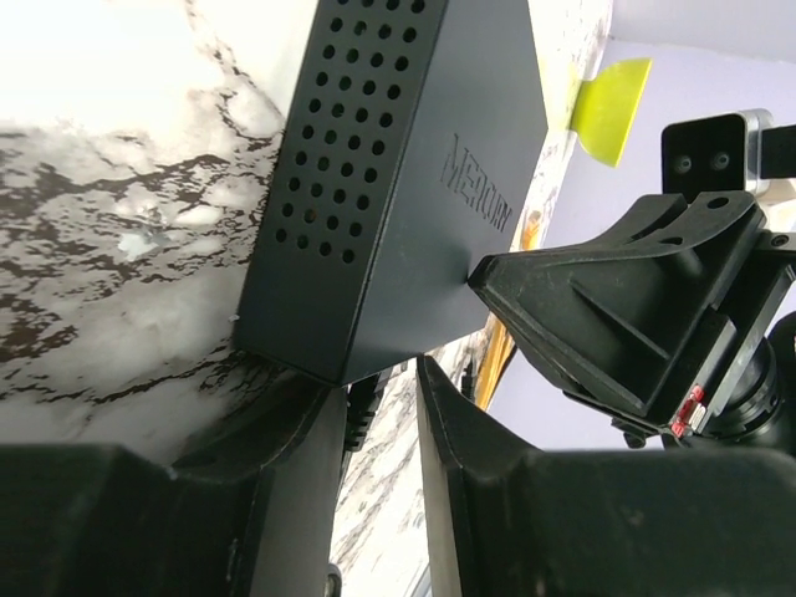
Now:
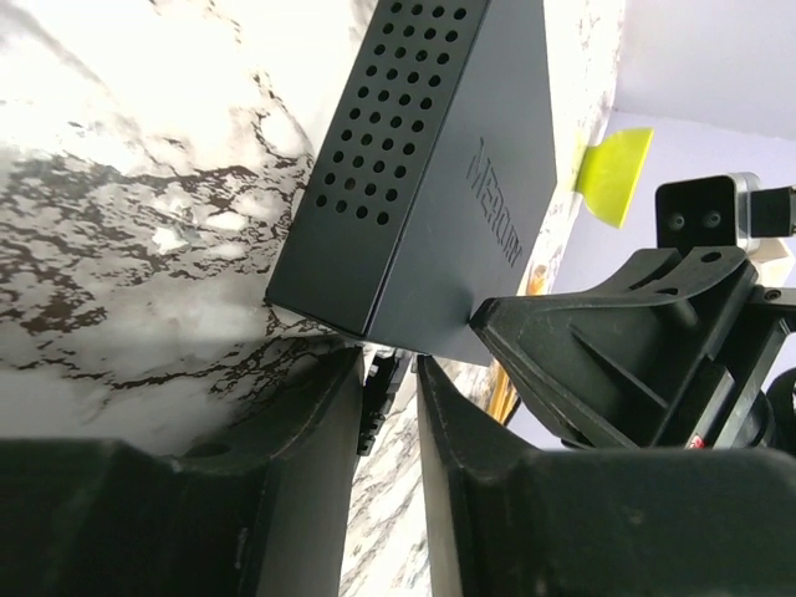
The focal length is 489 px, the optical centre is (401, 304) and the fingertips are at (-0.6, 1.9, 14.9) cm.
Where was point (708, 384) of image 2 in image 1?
[710, 335]
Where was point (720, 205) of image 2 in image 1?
[729, 146]
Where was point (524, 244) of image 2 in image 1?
[514, 204]
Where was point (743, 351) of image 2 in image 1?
[746, 299]
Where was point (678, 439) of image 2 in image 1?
[679, 388]
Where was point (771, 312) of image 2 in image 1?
[778, 259]
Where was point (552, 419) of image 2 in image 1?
[553, 373]
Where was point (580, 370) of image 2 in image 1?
[581, 324]
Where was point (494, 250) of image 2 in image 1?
[480, 227]
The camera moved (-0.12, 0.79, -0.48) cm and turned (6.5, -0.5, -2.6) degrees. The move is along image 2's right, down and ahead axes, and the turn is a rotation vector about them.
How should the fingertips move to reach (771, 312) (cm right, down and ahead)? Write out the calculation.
In image 1: (778, 259)
Lens distortion: small
With the camera's turn undone = (778, 259) rotated by (-6.5, 0.5, 2.6) degrees = (784, 332)
Parallax in y = 332 - 312 = 20 px
Pixels from centre = 332 - 304 = 28 px
Depth = (focal length · move down - pixels from centre · move ahead) / parallax = (489 · 0.79 - 28 · (-0.48)) / 20 = (386.31 - (-13.44)) / 20 = 399.75 / 20 = 20.0 cm
Right of the camera ≈ 15.4 cm
Down from the camera ≈ 0.3 cm
Offset = (right, down, depth) - fingertips = (15.4, 0.3, 20.0) - (-0.6, 1.9, 14.9) = (16.0, -1.6, 5.1) cm
Would closing now pinch that exact spot? no
